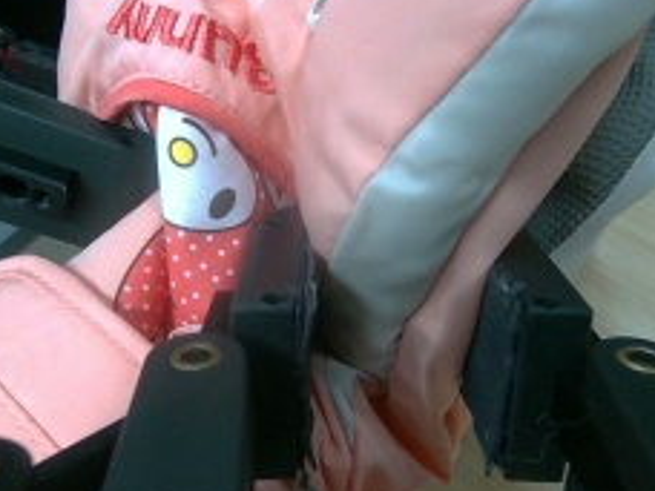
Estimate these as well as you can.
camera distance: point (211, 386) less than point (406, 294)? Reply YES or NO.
YES
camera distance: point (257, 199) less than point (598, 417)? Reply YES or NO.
NO
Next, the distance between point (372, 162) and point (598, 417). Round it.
4 centimeters
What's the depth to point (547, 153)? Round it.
8 centimeters
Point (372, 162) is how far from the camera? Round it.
8 centimeters
